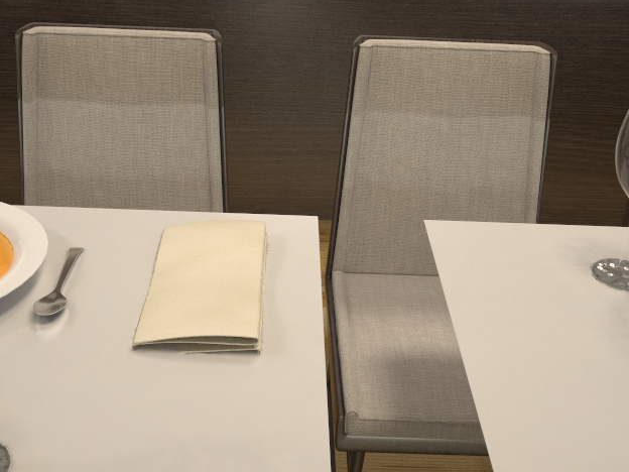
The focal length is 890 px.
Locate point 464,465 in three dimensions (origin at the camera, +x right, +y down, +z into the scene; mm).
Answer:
(322, 493, 1956)

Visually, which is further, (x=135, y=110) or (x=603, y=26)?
(x=603, y=26)

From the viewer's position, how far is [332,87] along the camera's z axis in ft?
8.86

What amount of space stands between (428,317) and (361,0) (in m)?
1.28

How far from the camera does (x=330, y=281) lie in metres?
1.74

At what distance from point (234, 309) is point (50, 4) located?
1.84 meters

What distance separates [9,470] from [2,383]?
0.44 ft

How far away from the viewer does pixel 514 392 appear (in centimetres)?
96

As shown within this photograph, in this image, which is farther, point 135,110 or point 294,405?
point 135,110

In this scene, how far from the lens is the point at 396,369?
1452 mm

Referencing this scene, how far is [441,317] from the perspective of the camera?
1601 millimetres

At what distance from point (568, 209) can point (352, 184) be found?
4.80ft

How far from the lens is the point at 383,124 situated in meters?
1.63

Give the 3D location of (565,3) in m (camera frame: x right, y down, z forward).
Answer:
(0.73, -0.68, 2.59)

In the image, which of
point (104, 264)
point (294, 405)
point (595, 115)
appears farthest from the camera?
point (595, 115)

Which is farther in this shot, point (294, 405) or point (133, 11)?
point (133, 11)

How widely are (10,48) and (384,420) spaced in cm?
183

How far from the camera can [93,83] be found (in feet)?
5.18

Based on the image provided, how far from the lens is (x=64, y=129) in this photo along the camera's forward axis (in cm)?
162

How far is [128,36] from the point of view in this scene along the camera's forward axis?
1.56 meters

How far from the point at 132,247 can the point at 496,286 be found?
0.48 meters

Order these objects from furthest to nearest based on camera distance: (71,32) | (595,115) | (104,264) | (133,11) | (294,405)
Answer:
(595,115) → (133,11) → (71,32) → (104,264) → (294,405)

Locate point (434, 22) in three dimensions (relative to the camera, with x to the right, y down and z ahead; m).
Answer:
(0.35, -0.63, 2.61)
